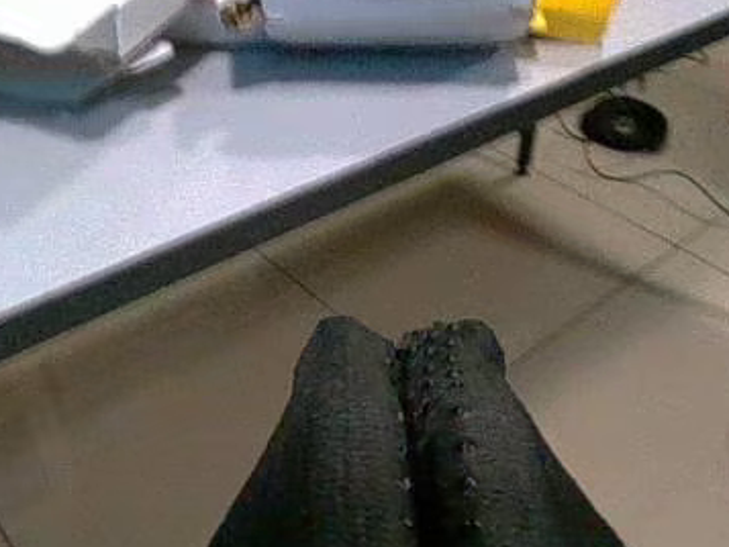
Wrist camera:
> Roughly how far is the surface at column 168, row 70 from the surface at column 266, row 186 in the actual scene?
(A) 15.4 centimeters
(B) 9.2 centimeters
(B)
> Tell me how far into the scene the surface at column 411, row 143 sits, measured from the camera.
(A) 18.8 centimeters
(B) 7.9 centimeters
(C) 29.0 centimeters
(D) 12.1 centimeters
(C)
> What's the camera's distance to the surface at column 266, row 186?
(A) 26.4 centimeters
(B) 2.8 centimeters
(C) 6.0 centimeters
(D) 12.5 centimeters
(A)
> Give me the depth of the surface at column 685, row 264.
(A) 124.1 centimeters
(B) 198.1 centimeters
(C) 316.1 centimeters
(A)
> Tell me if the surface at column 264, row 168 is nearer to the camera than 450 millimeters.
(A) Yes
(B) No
(A)
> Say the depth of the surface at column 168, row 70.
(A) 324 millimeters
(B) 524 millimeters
(A)
